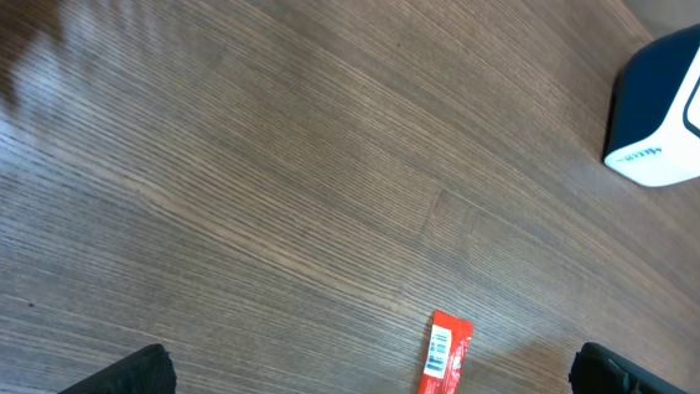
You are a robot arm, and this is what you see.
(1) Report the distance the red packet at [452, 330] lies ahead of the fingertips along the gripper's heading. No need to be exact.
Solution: 152 mm
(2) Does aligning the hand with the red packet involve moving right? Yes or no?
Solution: yes
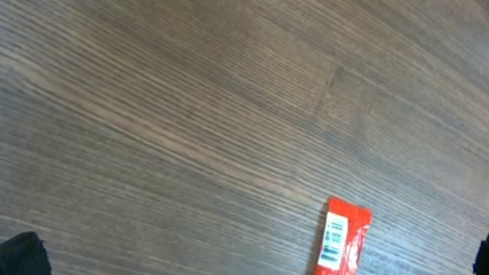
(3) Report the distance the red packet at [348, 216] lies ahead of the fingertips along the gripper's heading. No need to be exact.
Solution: 152 mm
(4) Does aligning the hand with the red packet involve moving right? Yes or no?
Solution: yes
